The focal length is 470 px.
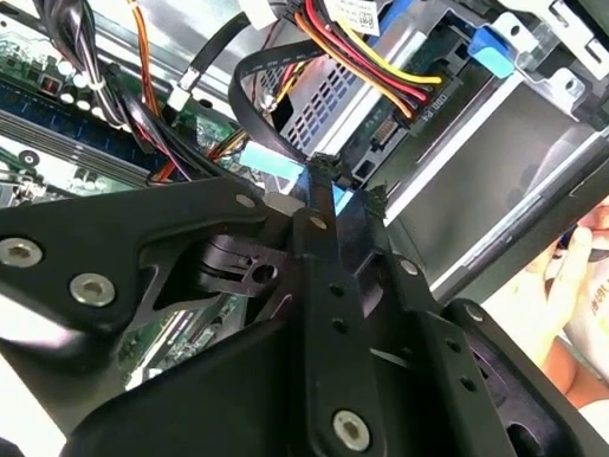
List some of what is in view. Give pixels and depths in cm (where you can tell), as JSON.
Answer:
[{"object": "black cable", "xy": [250, 70]}, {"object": "disk", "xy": [492, 129], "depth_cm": 24.7}, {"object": "small blue connector", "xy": [280, 163], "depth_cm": 17.2}]

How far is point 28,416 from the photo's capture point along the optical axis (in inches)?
2.51

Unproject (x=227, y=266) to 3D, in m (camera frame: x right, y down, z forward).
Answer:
(-0.018, 0.009, 0.107)

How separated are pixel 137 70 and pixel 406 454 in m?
0.272

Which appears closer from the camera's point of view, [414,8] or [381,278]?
[381,278]

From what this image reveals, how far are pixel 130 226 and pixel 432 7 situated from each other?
0.136 meters

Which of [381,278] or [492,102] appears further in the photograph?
[492,102]

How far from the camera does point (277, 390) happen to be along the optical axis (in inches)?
2.87

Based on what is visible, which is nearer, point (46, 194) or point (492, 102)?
point (492, 102)

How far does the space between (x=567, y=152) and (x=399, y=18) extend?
0.289ft

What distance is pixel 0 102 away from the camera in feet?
0.818

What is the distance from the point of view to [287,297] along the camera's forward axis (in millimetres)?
95

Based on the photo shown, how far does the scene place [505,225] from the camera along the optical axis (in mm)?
203

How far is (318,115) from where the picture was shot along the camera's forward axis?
0.675 ft

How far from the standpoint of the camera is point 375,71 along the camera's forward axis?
160 millimetres

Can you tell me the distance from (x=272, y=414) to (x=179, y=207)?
46 millimetres

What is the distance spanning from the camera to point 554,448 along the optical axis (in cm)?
8.9

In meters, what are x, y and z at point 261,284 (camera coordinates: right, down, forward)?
(-0.010, 0.013, 0.112)
